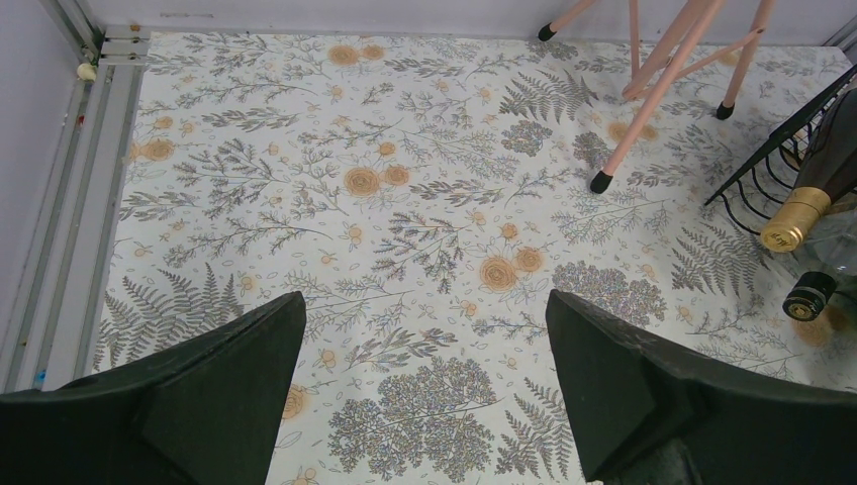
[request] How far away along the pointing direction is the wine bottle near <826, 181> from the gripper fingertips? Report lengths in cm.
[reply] 21cm.
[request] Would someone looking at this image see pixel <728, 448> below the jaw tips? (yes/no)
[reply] Yes.
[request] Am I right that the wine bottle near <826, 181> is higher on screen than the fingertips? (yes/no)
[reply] Yes.
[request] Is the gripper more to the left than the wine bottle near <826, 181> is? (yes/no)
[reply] Yes.
